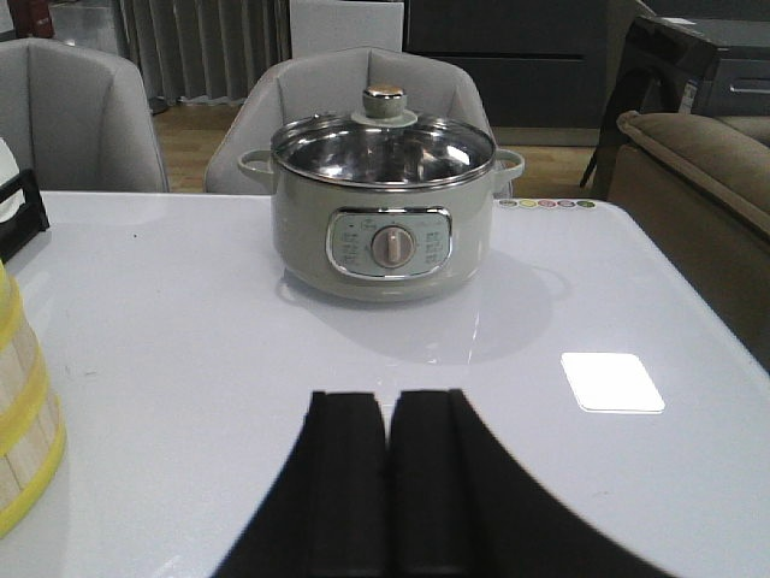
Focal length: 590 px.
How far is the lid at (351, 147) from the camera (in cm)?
61.4
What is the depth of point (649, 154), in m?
1.488
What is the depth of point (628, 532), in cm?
39.8
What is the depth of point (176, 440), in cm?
45.5
